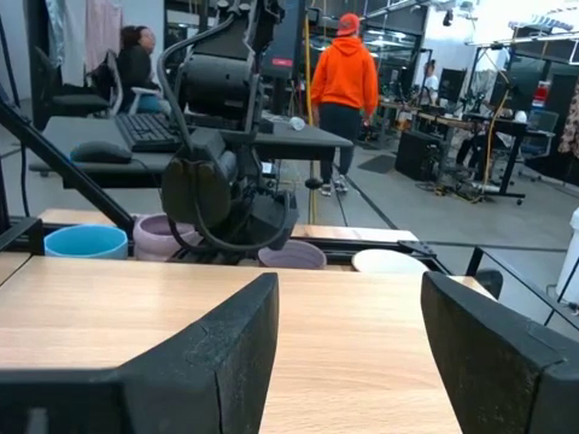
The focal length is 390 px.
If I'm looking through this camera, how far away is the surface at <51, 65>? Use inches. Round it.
approx. 139 in
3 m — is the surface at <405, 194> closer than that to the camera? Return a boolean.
false
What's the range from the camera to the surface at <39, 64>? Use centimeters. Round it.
approx. 345 cm
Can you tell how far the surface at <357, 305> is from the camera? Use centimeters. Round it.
approx. 32 cm
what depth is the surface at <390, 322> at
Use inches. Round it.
approx. 12 in
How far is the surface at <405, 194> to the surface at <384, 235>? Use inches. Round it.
approx. 138 in
